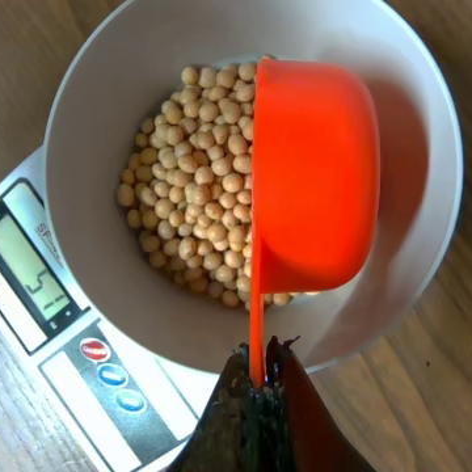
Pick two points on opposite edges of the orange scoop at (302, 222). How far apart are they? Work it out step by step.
True span ≈ 3.1 cm
Edges: (254, 222), (374, 224)
Span in the image = sqrt((374 - 254)^2 + (224 - 222)^2) = 120 px
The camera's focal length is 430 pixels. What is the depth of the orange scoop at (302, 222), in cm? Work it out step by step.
Distance from the camera = focal length * true span / span in the image = 430 * 3.1 / 120 = 11.1 cm
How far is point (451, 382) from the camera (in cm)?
19.5
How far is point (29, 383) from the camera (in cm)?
22.2
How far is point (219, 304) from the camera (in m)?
0.156
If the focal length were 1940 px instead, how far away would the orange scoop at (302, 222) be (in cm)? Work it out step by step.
Distance from the camera = focal length * true span / span in the image = 1940 * 3.1 / 120 = 50.1 cm
